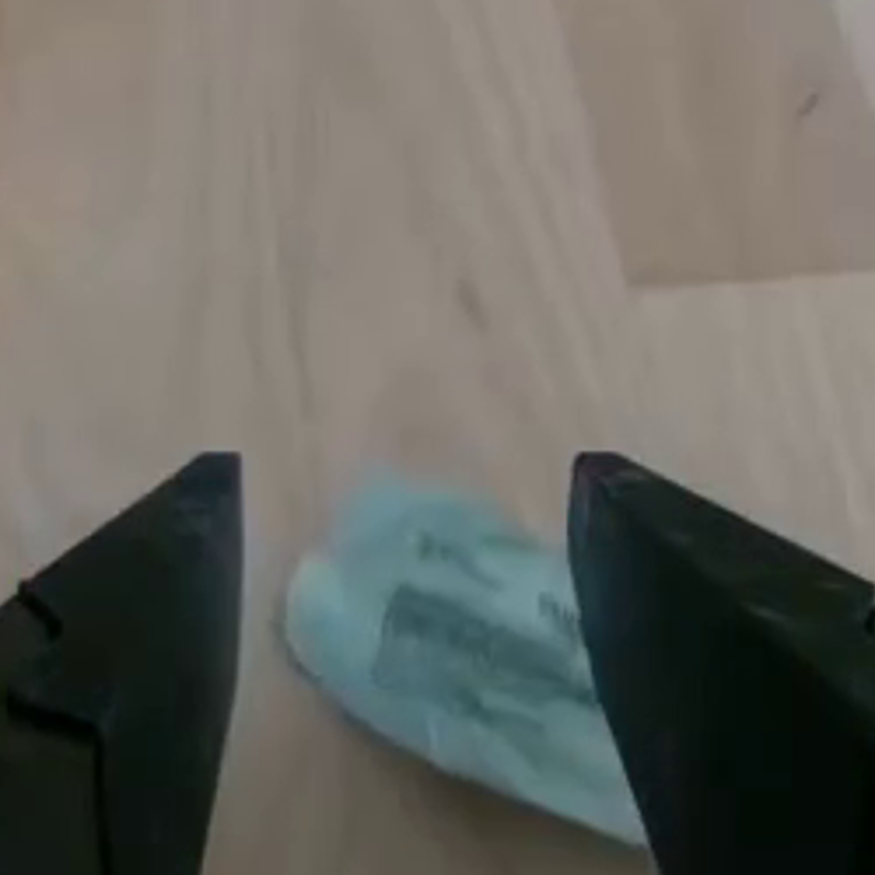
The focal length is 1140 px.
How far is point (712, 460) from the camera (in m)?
0.147
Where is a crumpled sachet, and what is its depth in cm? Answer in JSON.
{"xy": [470, 649], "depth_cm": 13.1}
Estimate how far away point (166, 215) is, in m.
0.149
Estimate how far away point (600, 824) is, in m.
0.125
